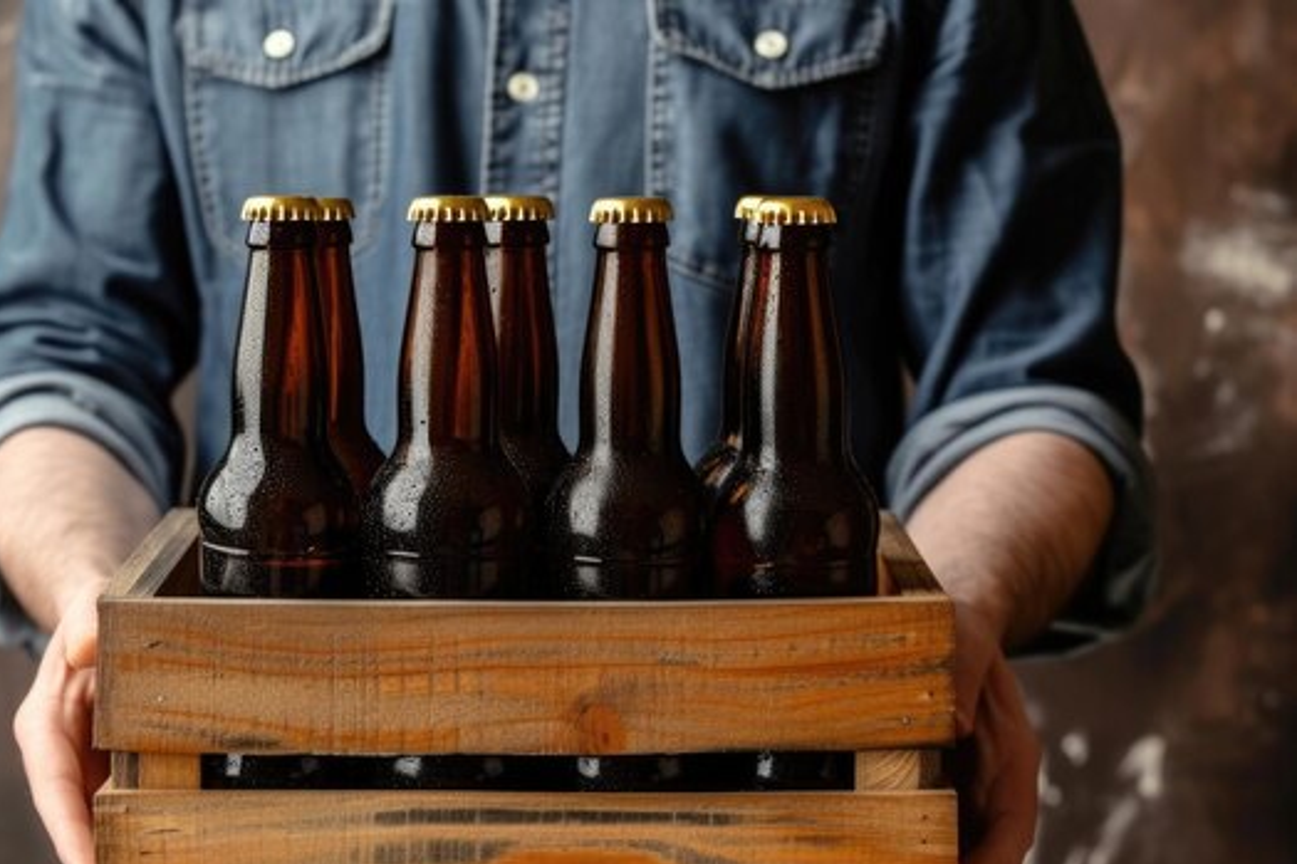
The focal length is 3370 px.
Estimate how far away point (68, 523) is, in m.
1.47
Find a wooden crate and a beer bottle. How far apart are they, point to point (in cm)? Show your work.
Wooden crate: pixel (528, 845), depth ≈ 119.3 cm
Beer bottle: pixel (629, 456), depth ≈ 123.1 cm
Gap in the image plane ≈ 14.3 cm
Depth gap = 123.1 − 119.3 = 3.8 cm
Distance = √(gap in the image plane² + depth gap²) = √(14.3² + 3.8²) = 14.8 cm
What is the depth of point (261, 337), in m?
1.24
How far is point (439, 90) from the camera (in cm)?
161.5
